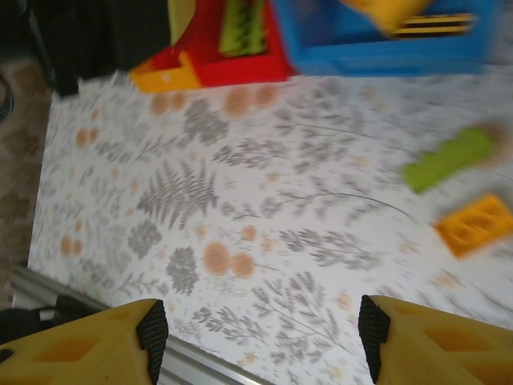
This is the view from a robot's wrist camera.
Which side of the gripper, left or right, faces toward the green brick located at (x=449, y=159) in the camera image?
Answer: Right.
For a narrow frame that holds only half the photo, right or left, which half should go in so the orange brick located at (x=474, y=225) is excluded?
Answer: Left.
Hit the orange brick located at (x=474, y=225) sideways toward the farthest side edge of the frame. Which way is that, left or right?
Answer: Left.
